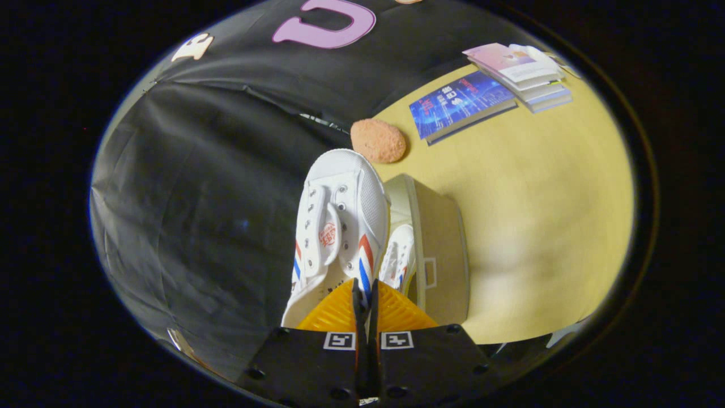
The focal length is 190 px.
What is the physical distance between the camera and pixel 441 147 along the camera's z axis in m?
0.384

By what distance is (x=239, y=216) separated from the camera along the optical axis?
0.467 metres

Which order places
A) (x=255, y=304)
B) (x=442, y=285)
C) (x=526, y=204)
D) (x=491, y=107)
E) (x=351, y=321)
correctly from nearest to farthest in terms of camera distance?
(x=351, y=321) → (x=442, y=285) → (x=526, y=204) → (x=491, y=107) → (x=255, y=304)

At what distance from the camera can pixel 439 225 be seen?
23.0cm

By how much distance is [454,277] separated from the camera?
22.6 cm

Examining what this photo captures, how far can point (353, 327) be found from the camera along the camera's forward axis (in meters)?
0.079

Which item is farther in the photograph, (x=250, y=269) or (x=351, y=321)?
(x=250, y=269)

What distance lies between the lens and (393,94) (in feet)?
1.985

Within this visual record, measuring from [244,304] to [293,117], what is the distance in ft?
2.667

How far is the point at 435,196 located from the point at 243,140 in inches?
25.51

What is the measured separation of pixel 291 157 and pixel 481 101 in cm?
62.6

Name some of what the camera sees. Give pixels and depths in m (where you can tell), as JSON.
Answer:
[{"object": "white canvas shoe", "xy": [338, 226]}, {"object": "open storage box", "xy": [439, 249], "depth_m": 0.212}, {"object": "blue book", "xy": [461, 105], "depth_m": 0.311}, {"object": "desk", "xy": [538, 226]}]

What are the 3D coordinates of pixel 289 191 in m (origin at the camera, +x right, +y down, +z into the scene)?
(-0.259, -0.076, 0.585)

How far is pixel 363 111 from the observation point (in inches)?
27.41

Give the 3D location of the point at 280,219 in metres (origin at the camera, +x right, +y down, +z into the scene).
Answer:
(-0.273, 0.029, 0.548)

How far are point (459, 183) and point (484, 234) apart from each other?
0.416 feet

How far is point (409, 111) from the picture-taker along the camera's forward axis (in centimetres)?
49.9

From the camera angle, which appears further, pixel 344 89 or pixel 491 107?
pixel 344 89
